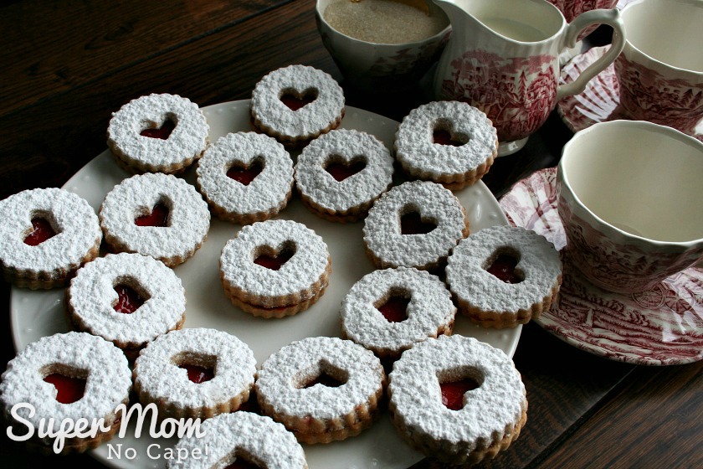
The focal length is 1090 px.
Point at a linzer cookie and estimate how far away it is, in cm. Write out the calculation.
Position in the image: (322, 389)
Edge pixels: (255, 389), (382, 389)
Span in the image = 382 − 255 = 127 px
True span ≈ 5.4 cm
Depth = focal length × true span ÷ span in the image = 1090 × 5.4 ÷ 127 = 46.3 cm
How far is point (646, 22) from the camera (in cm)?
60.4
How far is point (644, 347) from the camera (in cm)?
51.4
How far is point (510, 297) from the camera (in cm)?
49.7
